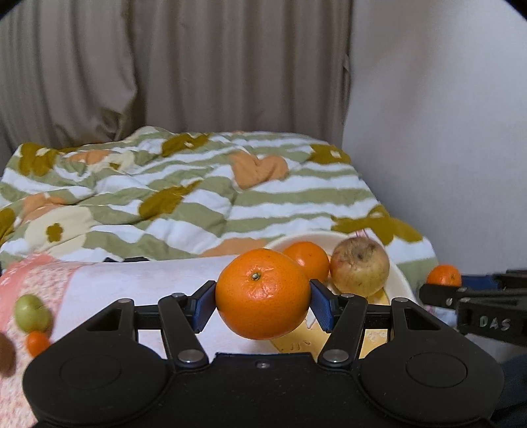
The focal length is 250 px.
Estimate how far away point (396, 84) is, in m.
0.722
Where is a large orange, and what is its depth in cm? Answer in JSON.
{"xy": [262, 290], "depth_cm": 12.3}
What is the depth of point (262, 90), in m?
1.155
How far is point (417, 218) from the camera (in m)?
0.753
